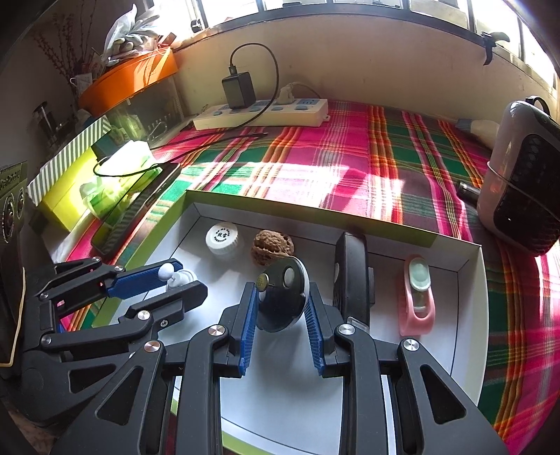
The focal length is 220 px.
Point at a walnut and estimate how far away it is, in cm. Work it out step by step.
Location: (271, 245)
Endpoints: (251, 254), (289, 237)
Apparent size = √((289 − 251)² + (254 − 237)²) = 42 px
Actual size ≈ 2.8 cm
Depth = focal length × actual size ÷ apparent size = 220 × 2.8 ÷ 42 = 14.7 cm
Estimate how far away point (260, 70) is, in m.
0.358
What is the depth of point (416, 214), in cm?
16.6
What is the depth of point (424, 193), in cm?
18.0
